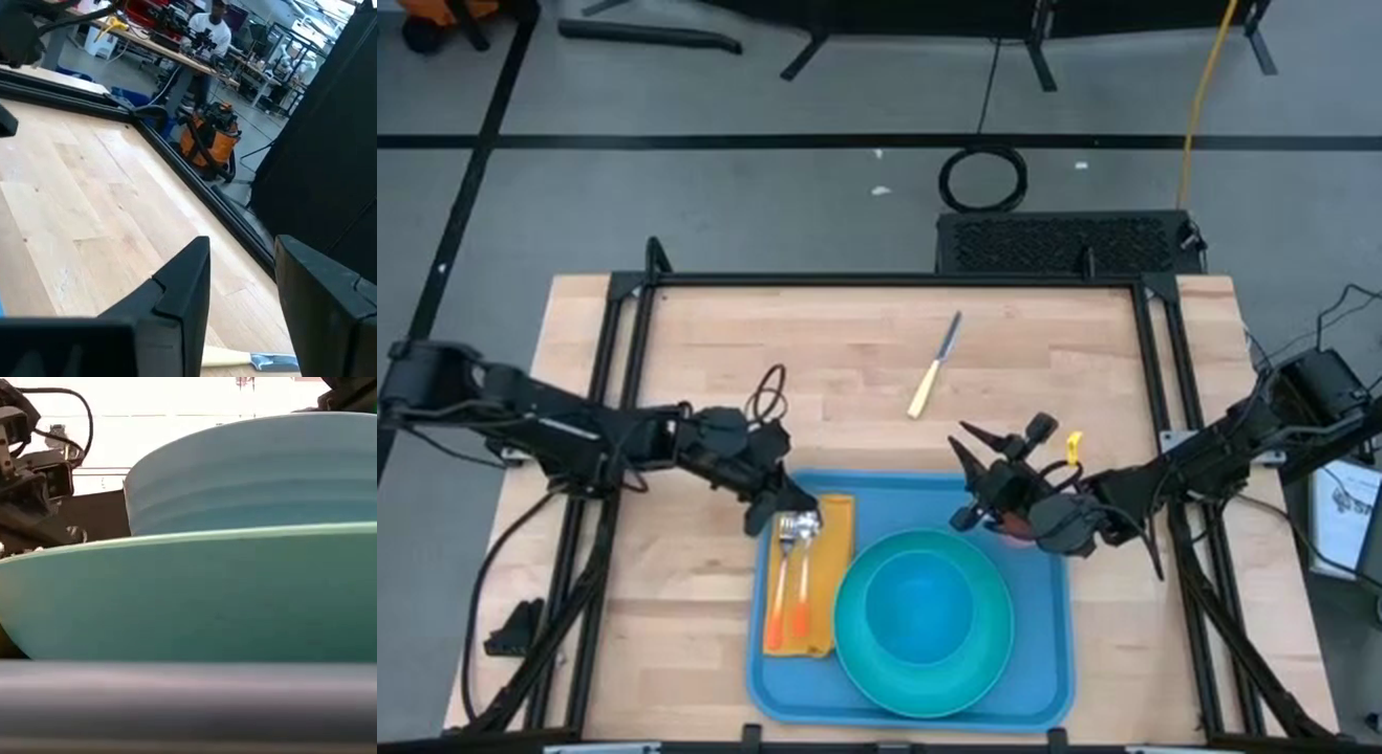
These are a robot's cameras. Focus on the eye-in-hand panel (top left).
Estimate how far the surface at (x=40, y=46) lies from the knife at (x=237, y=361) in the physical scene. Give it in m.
They're about 0.324 m apart.
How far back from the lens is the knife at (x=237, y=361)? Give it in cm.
Roughly 32.3 cm from the viewpoint.
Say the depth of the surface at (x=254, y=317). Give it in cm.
Roughly 39.2 cm.
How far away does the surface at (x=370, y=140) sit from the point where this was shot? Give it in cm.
The depth is 200.0 cm.
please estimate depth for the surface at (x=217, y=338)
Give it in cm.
It's 33.8 cm away.
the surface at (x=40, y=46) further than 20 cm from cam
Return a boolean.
true
